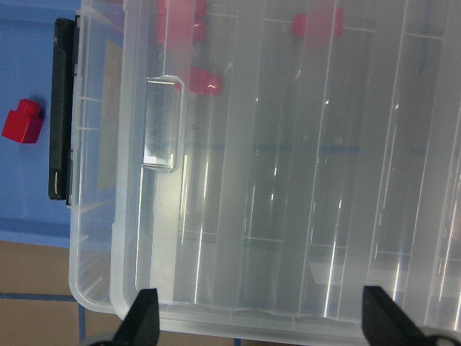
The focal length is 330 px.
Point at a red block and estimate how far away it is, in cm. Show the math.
Position in the image: (23, 124)
Edge pixels: (17, 141), (31, 100)
Apparent span = √((31 − 17)² + (141 − 100)²) = 43 px
True span ≈ 5.8 cm
Depth = focal length × true span / apparent span = 330 × 5.8 / 43 = 44.5 cm
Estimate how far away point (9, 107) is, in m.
0.472
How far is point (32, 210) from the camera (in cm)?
48.8
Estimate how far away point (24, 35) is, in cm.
45.9
